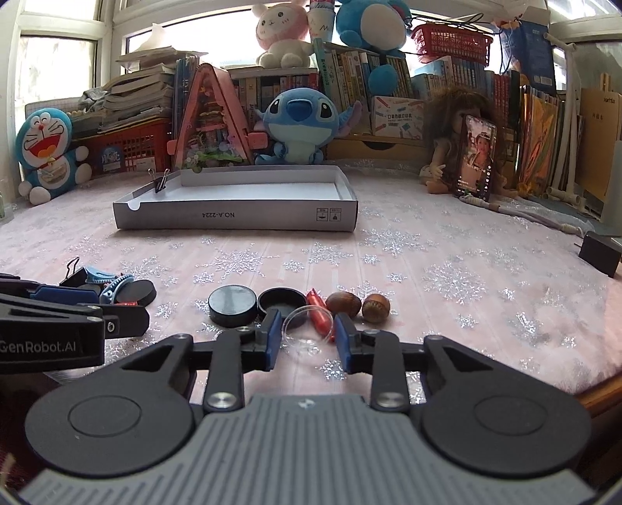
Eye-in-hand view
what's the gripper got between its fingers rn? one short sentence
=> It has a clear, round plastic piece between its fingertips.
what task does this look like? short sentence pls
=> It looks like the gripper is picking up or moving small items on the table, possibly into the shallow box.
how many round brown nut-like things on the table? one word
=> Two
distance camera the black puck at (233, 305)
=> 18 cm
